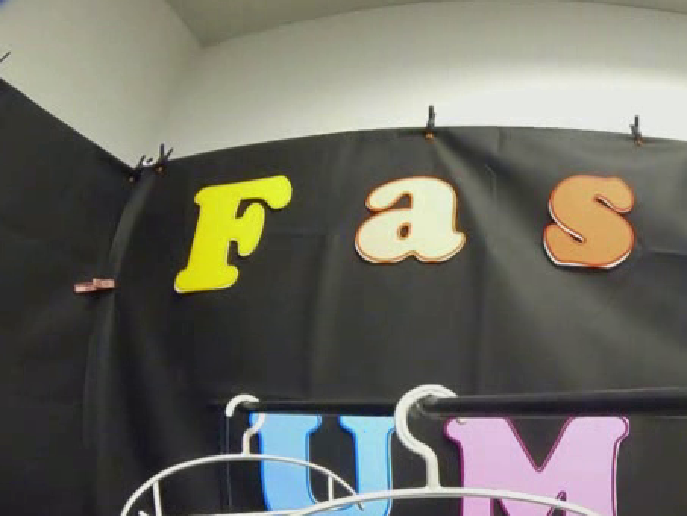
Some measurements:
What's the z-distance of the point at column 225, row 126 from the camera in millimeters? No need to be exact. Digits only. 1622
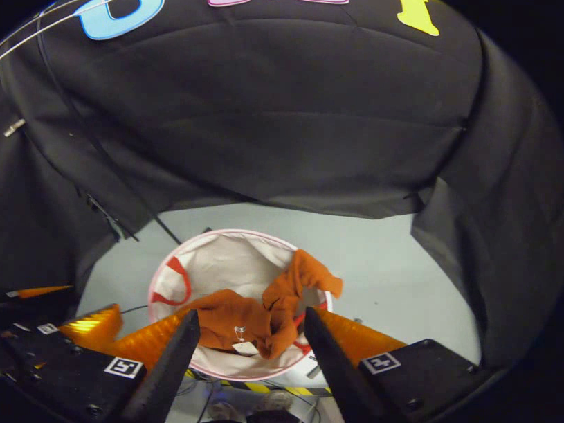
What's the z-distance of the point at column 97, row 185 from the camera in millimeters? No need to be exact. Digits only. 754
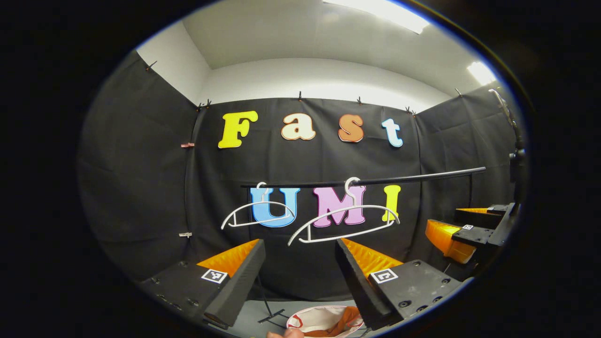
What's the z-distance of the point at column 292, row 272 from the camera in millimeters? No need to be exact. Digits only. 802
